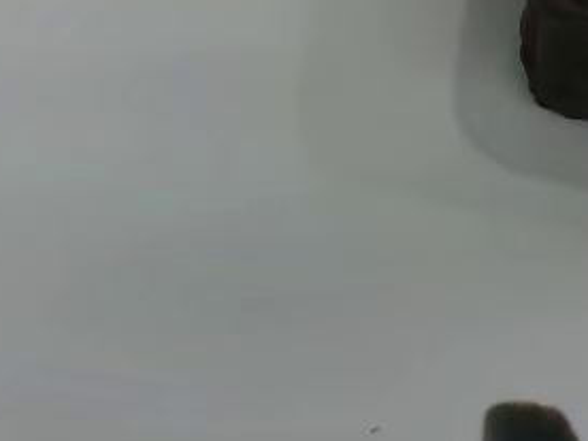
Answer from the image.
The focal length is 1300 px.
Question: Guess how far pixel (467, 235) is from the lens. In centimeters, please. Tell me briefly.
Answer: 51.1 centimetres, roughly.

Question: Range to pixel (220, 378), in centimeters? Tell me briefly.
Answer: Approximately 48.3 centimetres.

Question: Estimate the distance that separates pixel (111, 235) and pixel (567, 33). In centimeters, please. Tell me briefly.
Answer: Around 18.8 centimetres.

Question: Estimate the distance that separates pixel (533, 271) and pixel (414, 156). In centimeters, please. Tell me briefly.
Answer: Close to 6.7 centimetres.

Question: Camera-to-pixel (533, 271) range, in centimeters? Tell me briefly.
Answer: Maybe 50.5 centimetres.

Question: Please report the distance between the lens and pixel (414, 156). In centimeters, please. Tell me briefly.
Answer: About 52.5 centimetres.

